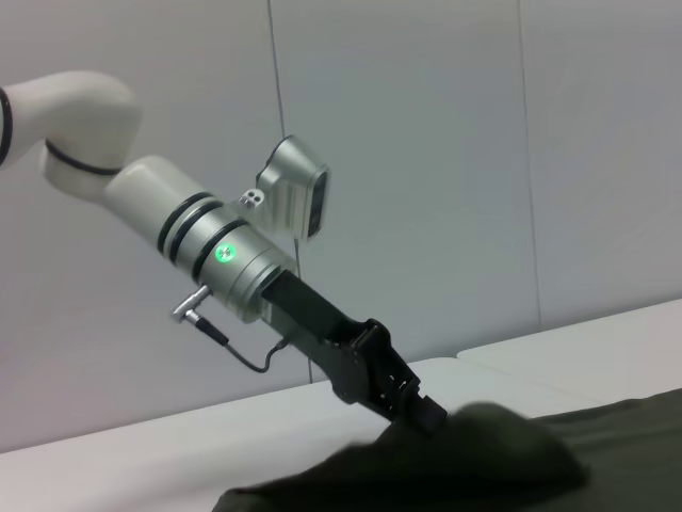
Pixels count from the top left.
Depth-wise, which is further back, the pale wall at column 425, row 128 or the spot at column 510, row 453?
the pale wall at column 425, row 128
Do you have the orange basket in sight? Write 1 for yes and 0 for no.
0
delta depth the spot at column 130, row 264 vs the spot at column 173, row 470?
around 15.2 cm
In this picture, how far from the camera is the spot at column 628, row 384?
around 70.7 cm
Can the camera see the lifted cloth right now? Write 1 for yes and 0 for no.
1
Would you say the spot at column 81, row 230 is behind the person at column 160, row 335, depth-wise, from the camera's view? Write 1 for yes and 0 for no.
The camera can't see the person from here.
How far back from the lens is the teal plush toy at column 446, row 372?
I don't see a teal plush toy.
